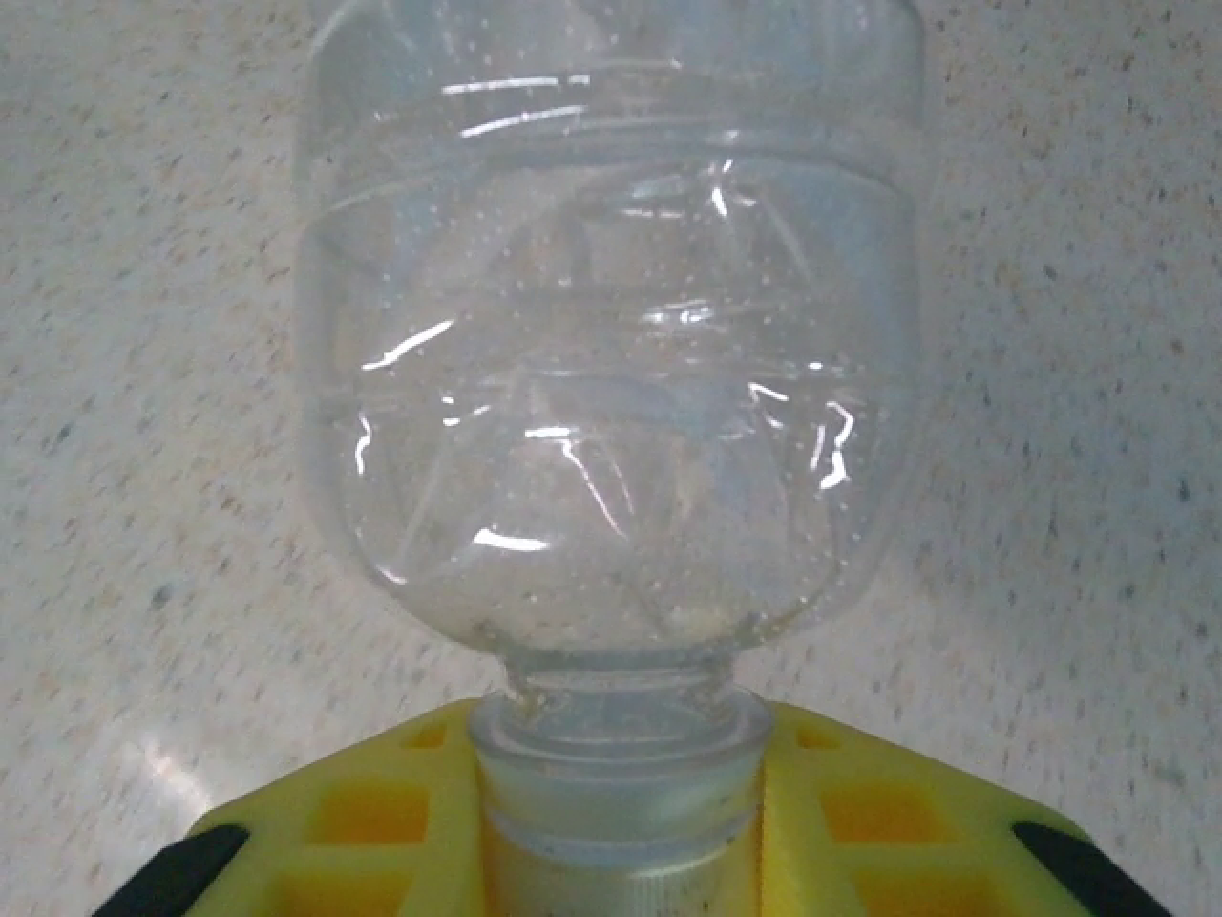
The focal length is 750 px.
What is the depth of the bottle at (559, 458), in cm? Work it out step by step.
True size ≈ 17.4 cm
Edges: (306, 458), (902, 458)
Size in pixels = 902 - 306 = 596 px
Distance = focal length · true size / size in pixels = 750 · 17.4 / 596 = 21.9 cm
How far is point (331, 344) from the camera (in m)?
0.229
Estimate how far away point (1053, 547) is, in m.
0.203
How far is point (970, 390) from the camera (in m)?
0.212
